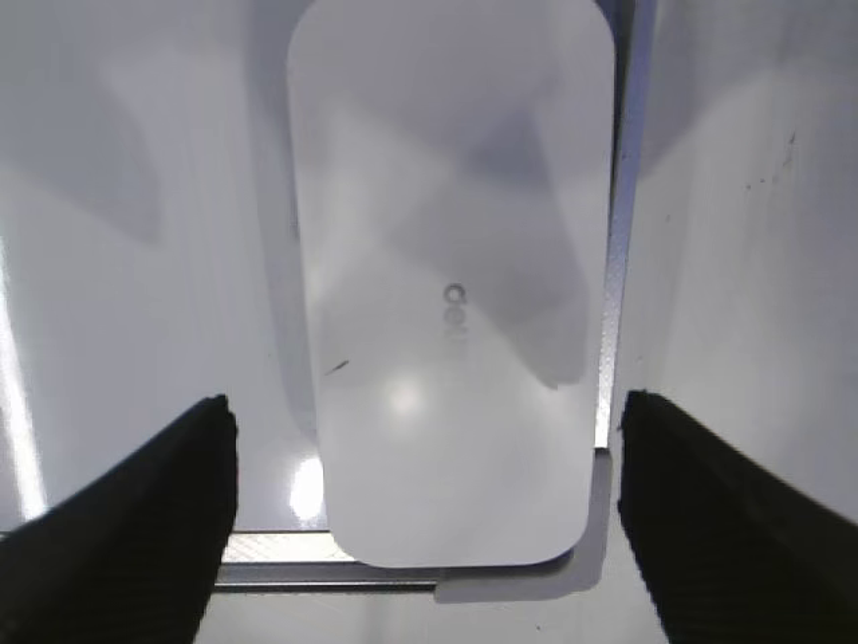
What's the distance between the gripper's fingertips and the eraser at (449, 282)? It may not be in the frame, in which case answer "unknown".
About 35 mm
